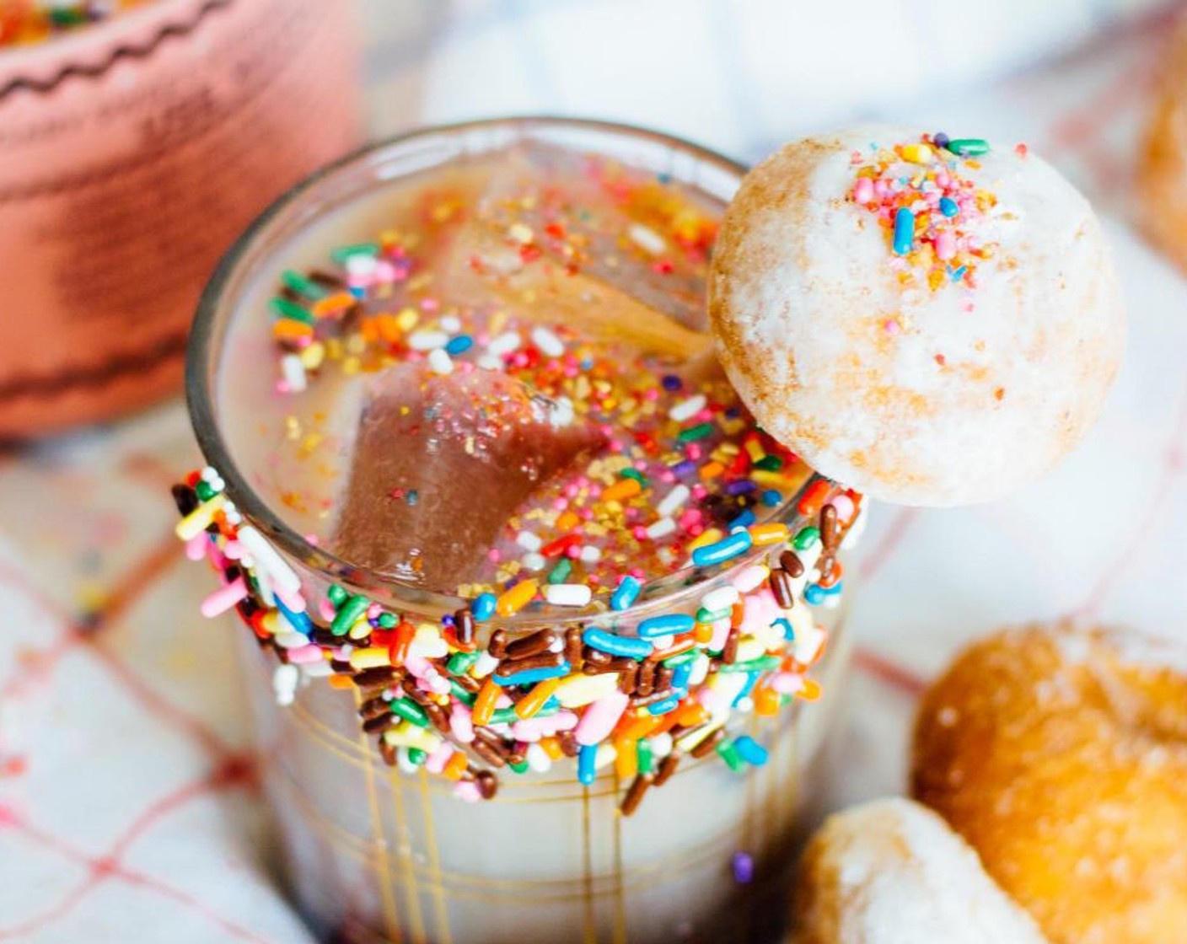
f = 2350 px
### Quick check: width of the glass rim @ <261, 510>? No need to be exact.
0.07 m

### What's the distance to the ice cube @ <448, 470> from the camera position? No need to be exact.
0.29 m

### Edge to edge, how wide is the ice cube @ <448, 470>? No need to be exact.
0.03 m

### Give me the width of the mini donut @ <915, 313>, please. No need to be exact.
0.05 m

